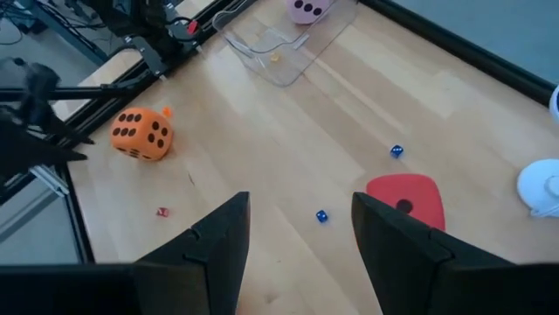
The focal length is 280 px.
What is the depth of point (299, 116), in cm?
50.6
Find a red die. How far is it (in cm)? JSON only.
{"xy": [406, 199], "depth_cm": 32.3}
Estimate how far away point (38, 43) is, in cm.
247.1
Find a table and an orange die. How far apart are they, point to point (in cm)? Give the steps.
Table: pixel (301, 202), depth ≈ 44.5 cm
Orange die: pixel (140, 133), depth ≈ 50.1 cm
Difference across the image ≈ 30.3 cm
Depth difference = 50.1 - 44.5 = 5.6 cm
Straight-line distance = sqrt(difference across the image^2 + depth difference^2) = sqrt(30.3^2 + 5.6^2) = 30.8 cm
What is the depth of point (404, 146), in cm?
43.0
